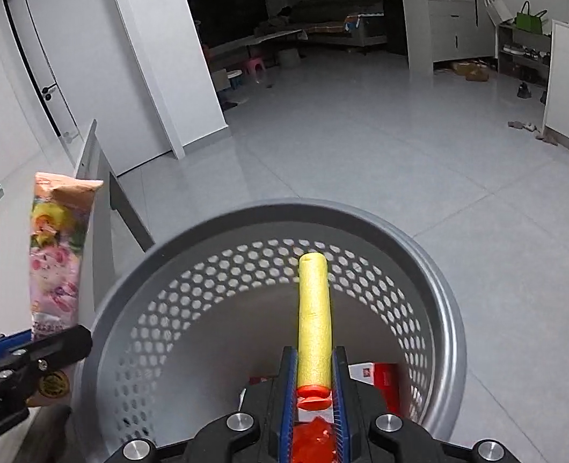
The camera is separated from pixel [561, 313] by 79 cm.
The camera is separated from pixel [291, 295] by 32 cm.
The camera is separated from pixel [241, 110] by 288 cm.
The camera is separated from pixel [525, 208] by 120 cm.
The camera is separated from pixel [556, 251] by 99 cm.
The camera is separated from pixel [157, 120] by 238 cm.
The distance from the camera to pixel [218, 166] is 206 cm.
